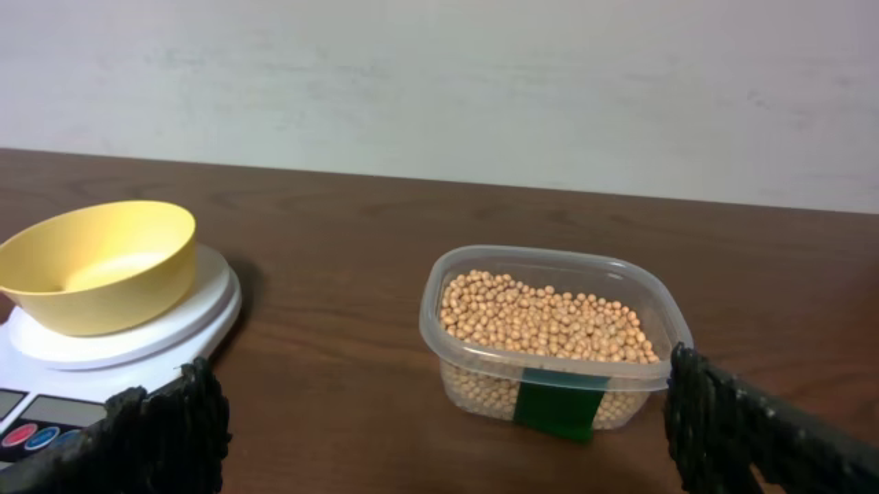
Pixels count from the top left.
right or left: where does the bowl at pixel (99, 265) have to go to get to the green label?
right
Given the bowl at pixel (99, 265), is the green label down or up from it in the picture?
down
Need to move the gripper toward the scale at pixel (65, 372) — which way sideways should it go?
left
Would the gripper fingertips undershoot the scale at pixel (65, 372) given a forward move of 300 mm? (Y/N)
N
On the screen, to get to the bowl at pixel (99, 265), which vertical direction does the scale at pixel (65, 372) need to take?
up
